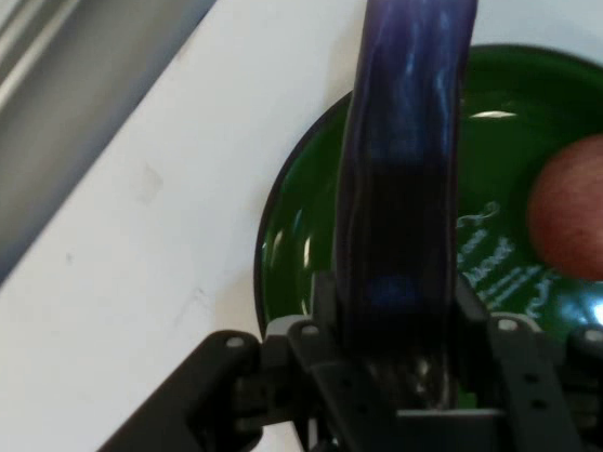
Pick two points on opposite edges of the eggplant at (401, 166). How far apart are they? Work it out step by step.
Real span ≈ 2.7 cm
Edges: (341, 162), (456, 171)
Span in pixels = √((456 − 341)² + (171 − 162)²) = 115 px
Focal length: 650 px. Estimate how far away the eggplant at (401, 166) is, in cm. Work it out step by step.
Depth = focal length × real span ÷ span in pixels = 650 × 2.7 ÷ 115 = 15.3 cm
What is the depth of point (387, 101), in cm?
15.6
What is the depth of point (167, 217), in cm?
39.4
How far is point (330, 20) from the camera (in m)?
0.376
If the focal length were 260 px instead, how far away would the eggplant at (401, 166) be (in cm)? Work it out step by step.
Depth = focal length × real span ÷ span in pixels = 260 × 2.7 ÷ 115 = 6.1 cm
